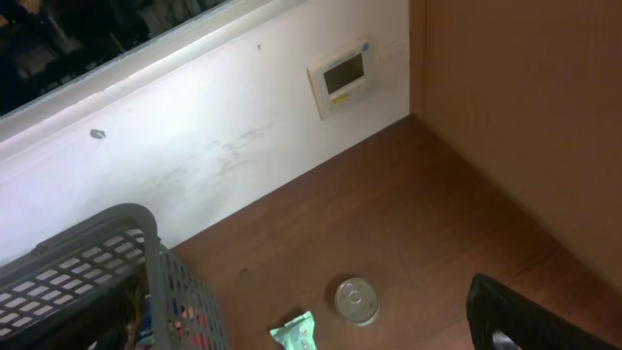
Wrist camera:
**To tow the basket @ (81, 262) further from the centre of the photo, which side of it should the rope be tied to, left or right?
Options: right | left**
left

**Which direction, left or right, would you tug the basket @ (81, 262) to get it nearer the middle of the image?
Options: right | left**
right

